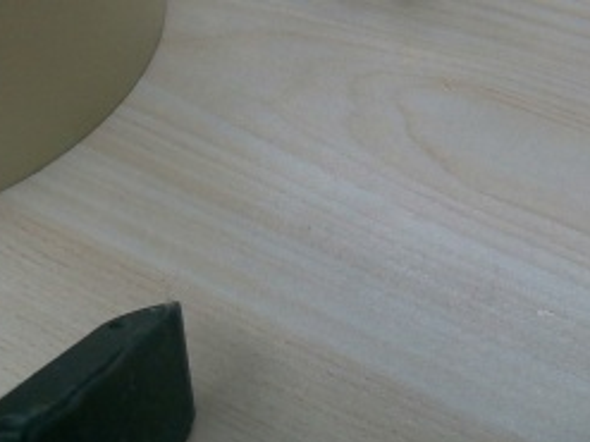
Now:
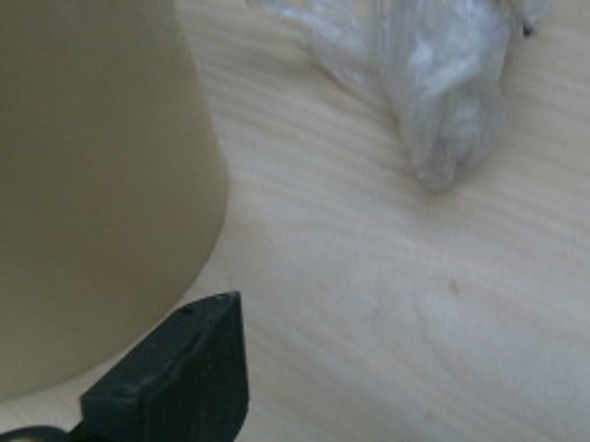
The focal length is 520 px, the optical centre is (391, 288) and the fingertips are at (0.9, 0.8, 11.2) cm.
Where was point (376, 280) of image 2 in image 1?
[351, 83]
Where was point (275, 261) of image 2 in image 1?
[227, 70]
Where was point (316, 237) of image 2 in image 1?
[276, 44]
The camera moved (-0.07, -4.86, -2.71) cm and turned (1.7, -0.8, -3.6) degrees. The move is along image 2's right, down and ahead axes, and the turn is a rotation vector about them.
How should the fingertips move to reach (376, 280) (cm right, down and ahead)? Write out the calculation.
Same point in image 1: (351, 83)
Lens distortion: small
Without the rotation = (351, 83) rotated by (-1.7, 0.8, 3.6) degrees = (371, 99)
Parallax in y = 99 − 280 = -181 px
Pixels from centre = 99 − 288 = -189 px
Depth = (focal length × move down − pixels from centre × move ahead) ÷ parallax = (520 × (-4.86) − (-189) × (-2.71)) ÷ (-181) = (-2527.2 − 512.19) ÷ (-181) = -3039.39 ÷ (-181) = 16.8 cm
Right of the camera = (x − centre x) × depth ÷ focal length = (376 − 391) × 16.8 ÷ 520 = -0.5 cm
Down from the camera = (y − centre y) × depth ÷ focal length = (280 − 288) × 16.8 ÷ 520 = -0.3 cm
From the fingertips = (right, down, depth) − fingertips = (-0.5, -0.3, 16.8) − (0.9, 0.8, 11.2) = (-1.4, -1.1, 5.6) cm
If I closed now, would that point be between the fingertips? no
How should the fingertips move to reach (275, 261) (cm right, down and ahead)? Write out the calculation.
Same point in image 1: (227, 70)
Lens distortion: small
Without the rotation = (227, 70) rotated by (-1.7, 0.8, 3.6) degrees = (250, 79)
Parallax in y = 79 − 261 = -182 px
Pixels from centre = 79 − 288 = -209 px
Depth = (focal length × move down − pixels from centre × move ahead) ÷ parallax = (520 × (-4.86) − (-209) × (-2.71)) ÷ (-182) = (-2527.2 − 566.39) ÷ (-182) = -3093.59 ÷ (-182) = 17.0 cm
Right of the camera = (x − centre x) × depth ÷ focal length = (275 − 391) × 17.0 ÷ 520 = -3.8 cm
Down from the camera = (y − centre y) × depth ÷ focal length = (261 − 288) × 17.0 ÷ 520 = -0.9 cm
From the fingertips = (right, down, depth) − fingertips = (-3.8, -0.9, 17.0) − (0.9, 0.8, 11.2) = (-4.7, -1.7, 5.8) cm
If I closed now, would that point be between the fingertips? no
